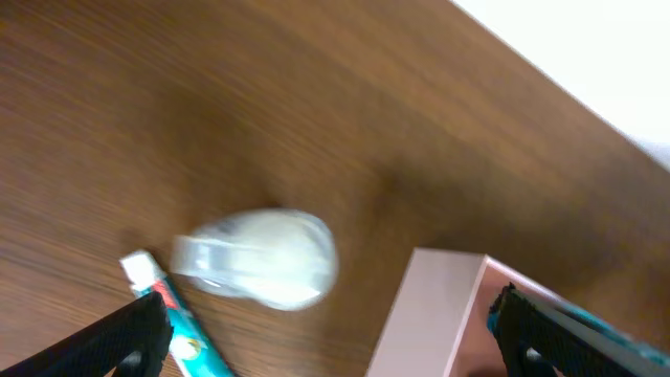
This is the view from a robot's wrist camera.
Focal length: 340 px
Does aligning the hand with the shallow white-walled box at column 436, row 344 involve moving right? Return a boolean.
true
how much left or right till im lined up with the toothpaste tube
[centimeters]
left by 10.2 cm
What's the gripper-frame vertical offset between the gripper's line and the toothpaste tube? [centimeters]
down by 14.6 cm
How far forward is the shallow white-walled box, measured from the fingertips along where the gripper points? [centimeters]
10.0 cm
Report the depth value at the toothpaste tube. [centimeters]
24.6 cm
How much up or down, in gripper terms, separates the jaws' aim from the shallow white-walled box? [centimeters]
down by 13.7 cm
